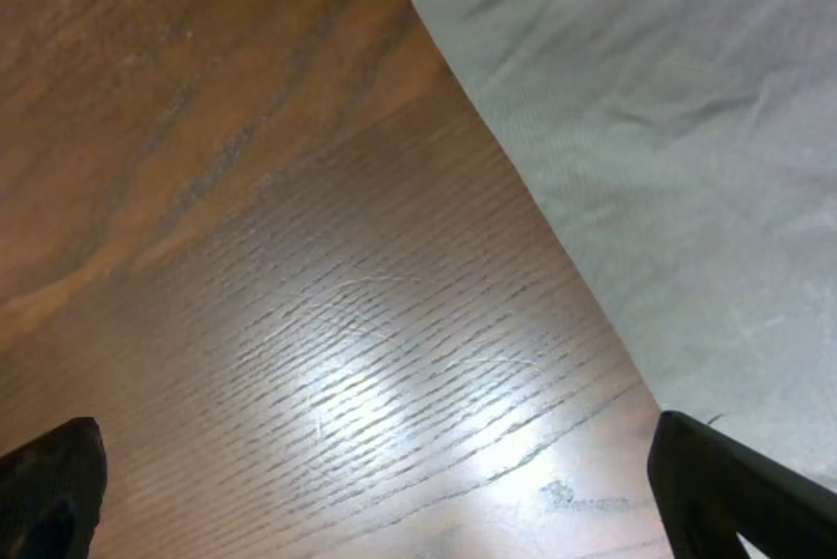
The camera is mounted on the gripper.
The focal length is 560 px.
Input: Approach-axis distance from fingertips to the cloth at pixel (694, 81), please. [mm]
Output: 130 millimetres.
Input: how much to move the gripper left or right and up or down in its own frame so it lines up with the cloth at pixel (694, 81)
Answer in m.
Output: It's 0.112 metres to the right and 0.047 metres up in the gripper's frame.
